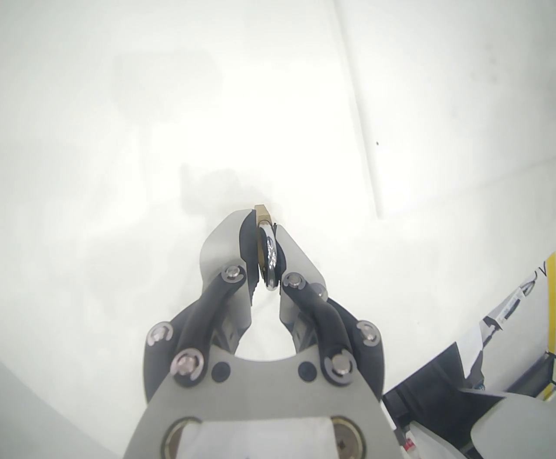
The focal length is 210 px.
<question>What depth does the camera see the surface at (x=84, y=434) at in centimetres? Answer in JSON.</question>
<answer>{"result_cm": 17.7}</answer>
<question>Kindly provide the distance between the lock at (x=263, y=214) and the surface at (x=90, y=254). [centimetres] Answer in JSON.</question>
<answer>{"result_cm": 13.4}</answer>
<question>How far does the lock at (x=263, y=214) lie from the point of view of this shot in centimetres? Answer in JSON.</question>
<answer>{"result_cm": 12.7}</answer>
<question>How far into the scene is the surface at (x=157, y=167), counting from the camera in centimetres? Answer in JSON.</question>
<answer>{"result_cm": 14.5}</answer>
